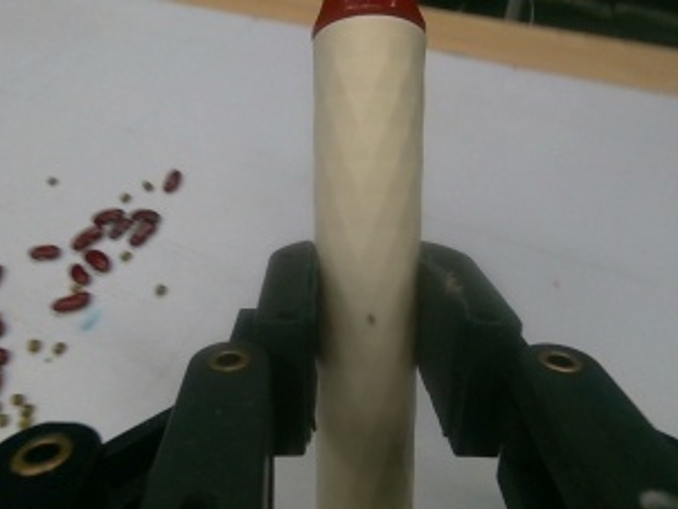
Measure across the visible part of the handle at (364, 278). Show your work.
True span ≈ 1.7 cm
Opposite edges: (323, 278), (415, 278)
Span in the image = 415 − 323 = 92 px
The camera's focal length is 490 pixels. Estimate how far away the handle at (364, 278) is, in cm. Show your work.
Depth = focal length × true span / span in the image = 490 × 1.7 / 92 = 9.1 cm
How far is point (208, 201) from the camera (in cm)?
26.0
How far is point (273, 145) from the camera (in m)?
0.286
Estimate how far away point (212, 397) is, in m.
0.065
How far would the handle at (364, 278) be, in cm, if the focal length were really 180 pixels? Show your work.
Depth = focal length × true span / span in the image = 180 × 1.7 / 92 = 3.3 cm
